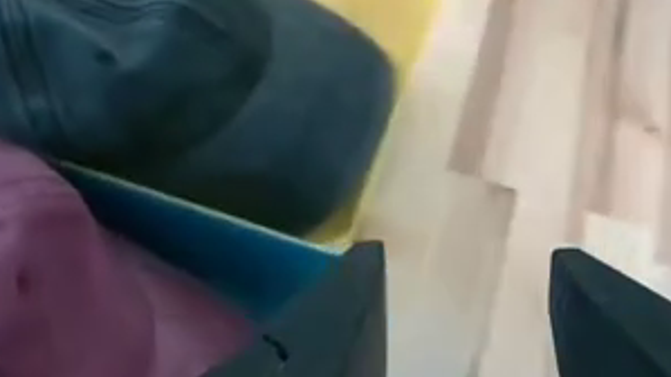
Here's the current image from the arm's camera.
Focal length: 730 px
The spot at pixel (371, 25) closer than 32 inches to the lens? yes
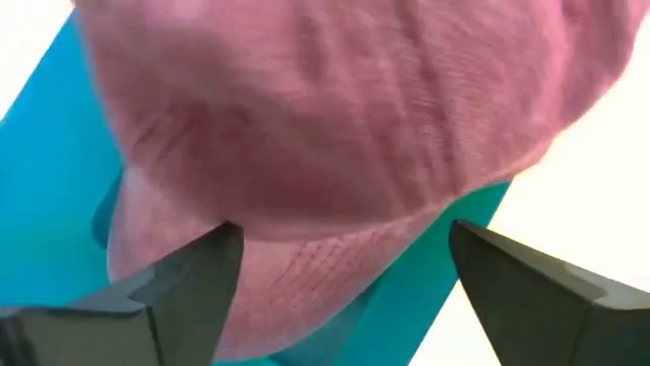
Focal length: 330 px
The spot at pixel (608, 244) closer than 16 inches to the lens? yes
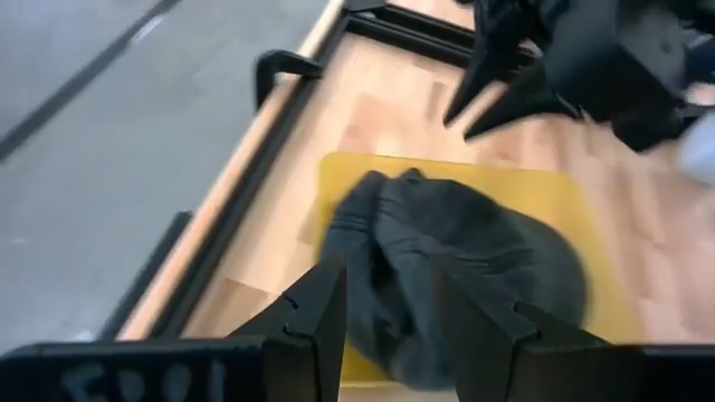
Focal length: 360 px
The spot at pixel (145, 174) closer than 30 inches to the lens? no
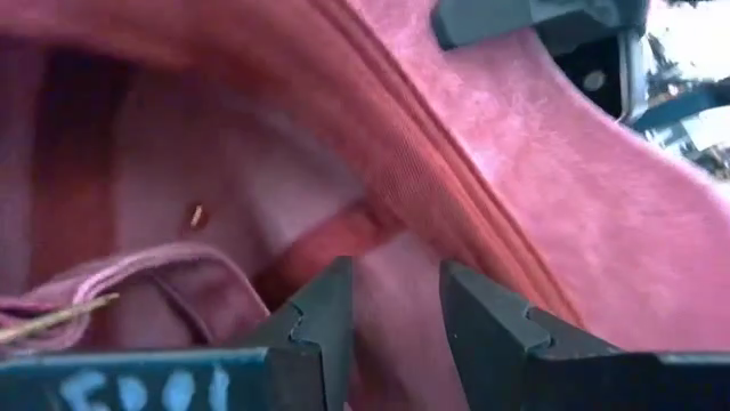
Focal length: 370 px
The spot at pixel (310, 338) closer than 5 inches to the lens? yes
